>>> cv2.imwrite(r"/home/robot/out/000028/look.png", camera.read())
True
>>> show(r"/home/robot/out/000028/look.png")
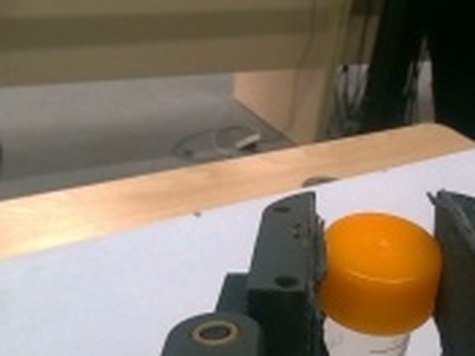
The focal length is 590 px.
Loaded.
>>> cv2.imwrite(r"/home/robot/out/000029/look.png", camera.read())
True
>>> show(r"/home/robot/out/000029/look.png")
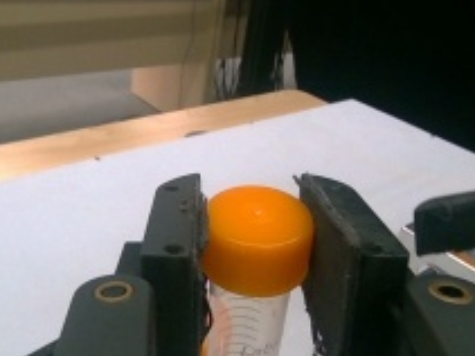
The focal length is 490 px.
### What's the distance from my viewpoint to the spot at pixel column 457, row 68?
About 119 cm

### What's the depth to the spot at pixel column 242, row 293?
About 9 cm

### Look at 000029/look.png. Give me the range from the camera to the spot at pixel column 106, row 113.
About 223 cm

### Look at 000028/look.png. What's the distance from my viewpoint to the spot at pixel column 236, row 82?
About 257 cm

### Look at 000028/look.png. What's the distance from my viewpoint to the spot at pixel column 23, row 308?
About 35 cm

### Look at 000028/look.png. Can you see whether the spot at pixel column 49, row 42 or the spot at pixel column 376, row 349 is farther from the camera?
The spot at pixel column 49, row 42

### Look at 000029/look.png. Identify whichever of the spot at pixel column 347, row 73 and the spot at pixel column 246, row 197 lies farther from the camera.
The spot at pixel column 347, row 73

